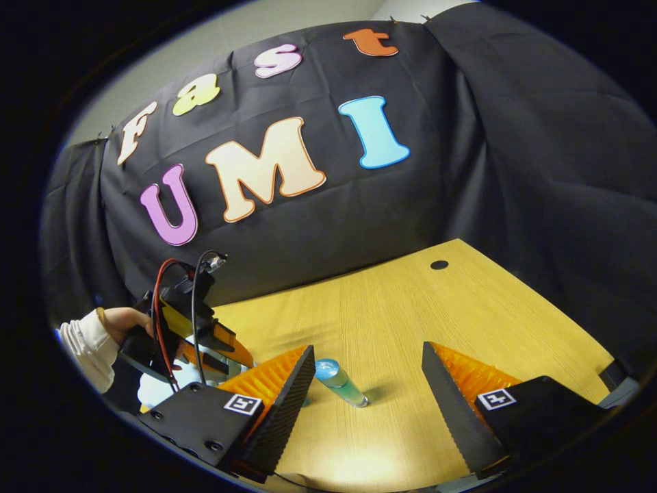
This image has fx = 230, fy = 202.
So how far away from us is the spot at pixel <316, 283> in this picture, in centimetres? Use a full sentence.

In this image, the depth of the spot at pixel <316, 283> is roughly 77.1 cm.

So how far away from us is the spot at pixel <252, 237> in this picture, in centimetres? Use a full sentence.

In this image, the depth of the spot at pixel <252, 237> is roughly 72.2 cm.

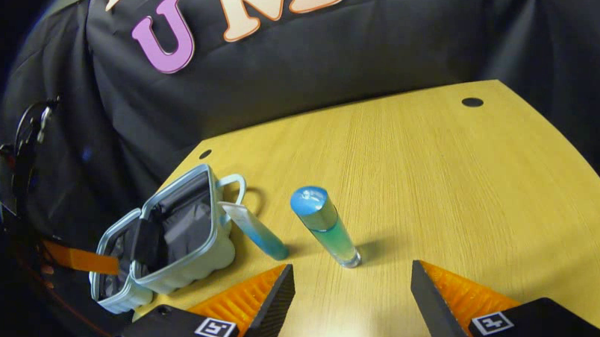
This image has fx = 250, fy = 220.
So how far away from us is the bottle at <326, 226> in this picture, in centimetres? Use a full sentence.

In this image, the depth of the bottle at <326, 226> is roughly 22.0 cm.

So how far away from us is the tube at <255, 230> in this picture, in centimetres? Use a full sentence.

In this image, the depth of the tube at <255, 230> is roughly 29.7 cm.

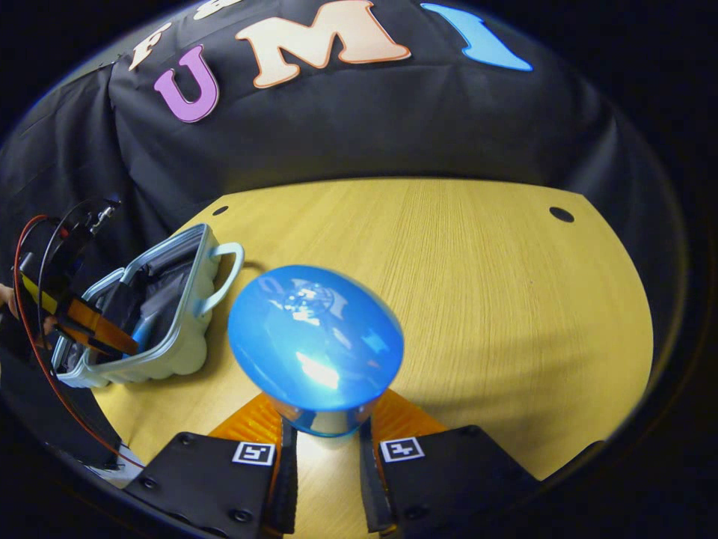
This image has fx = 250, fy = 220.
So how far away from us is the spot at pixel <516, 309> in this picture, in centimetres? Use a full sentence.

In this image, the depth of the spot at pixel <516, 309> is roughly 22.9 cm.

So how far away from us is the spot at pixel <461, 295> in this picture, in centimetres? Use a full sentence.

In this image, the depth of the spot at pixel <461, 295> is roughly 26.2 cm.

